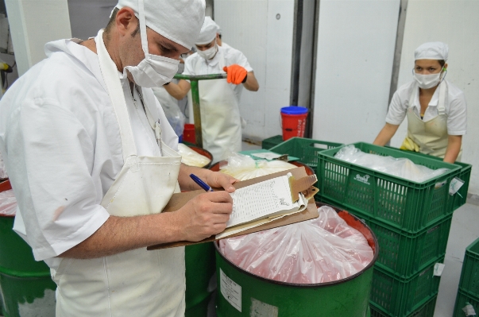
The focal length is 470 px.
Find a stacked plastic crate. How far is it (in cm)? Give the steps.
Position in the image: (304, 149)
Endpoints: (269, 148), (341, 145)
Span in the image = √((341 - 269)² + (148 - 145)²) = 72 px
Actual span ≈ 35.7 cm
Depth = focal length · actual span / span in the image = 470 · 35.7 / 72 = 233.0 cm
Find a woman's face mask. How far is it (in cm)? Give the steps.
Position in the image: (426, 73)
Endpoints: (412, 71), (445, 75)
Span in the image = √((445 - 412)² + (75 - 71)²) = 33 px
Actual span ≈ 15.3 cm
Depth = focal length · actual span / span in the image = 470 · 15.3 / 33 = 217.9 cm
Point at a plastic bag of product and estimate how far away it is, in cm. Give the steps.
Position in the image: (302, 250)
Endpoints: (222, 253), (370, 247)
Span in the image = √((370 - 222)² + (253 - 247)²) = 148 px
Actual span ≈ 46.0 cm
Depth = focal length · actual span / span in the image = 470 · 46.0 / 148 = 146.1 cm
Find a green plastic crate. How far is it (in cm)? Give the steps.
Position in the image: (386, 188)
Endpoints: (316, 172), (451, 202)
Span in the image = √((451 - 316)² + (202 - 172)²) = 138 px
Actual span ≈ 49.9 cm
Depth = focal length · actual span / span in the image = 470 · 49.9 / 138 = 169.9 cm
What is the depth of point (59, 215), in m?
0.988
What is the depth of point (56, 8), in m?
2.090
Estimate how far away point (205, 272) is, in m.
1.764
